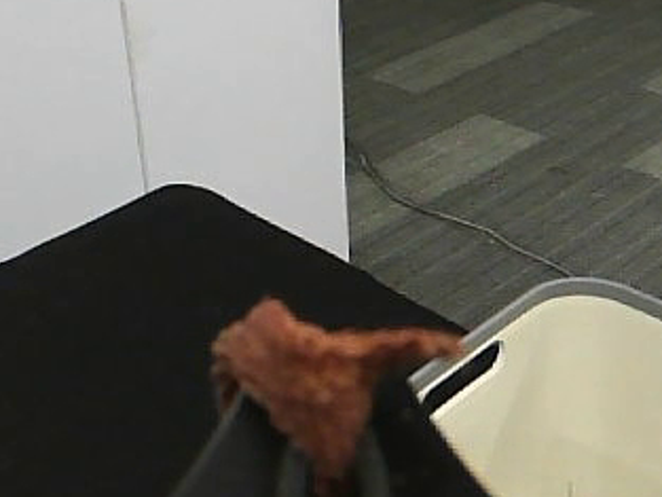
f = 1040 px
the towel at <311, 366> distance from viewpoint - 107 millimetres
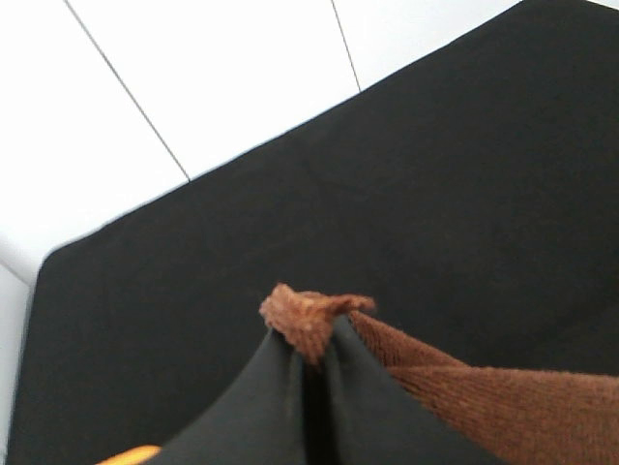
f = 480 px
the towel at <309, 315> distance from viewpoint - 106 millimetres
